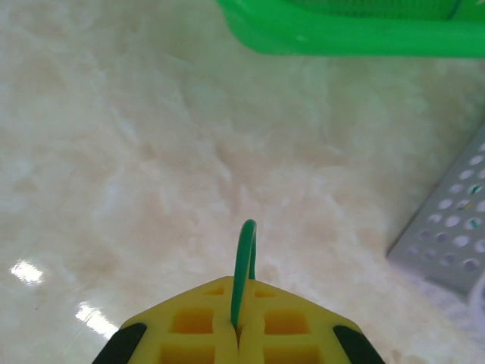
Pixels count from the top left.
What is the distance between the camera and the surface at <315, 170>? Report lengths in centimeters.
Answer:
22.6 centimeters
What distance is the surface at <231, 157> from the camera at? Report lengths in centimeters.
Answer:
21.3 centimeters
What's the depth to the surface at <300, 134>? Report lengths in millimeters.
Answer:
223 millimeters
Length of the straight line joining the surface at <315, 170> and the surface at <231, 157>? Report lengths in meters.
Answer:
0.064 meters
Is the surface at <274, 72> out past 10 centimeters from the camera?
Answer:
yes
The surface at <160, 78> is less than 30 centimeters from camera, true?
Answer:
yes
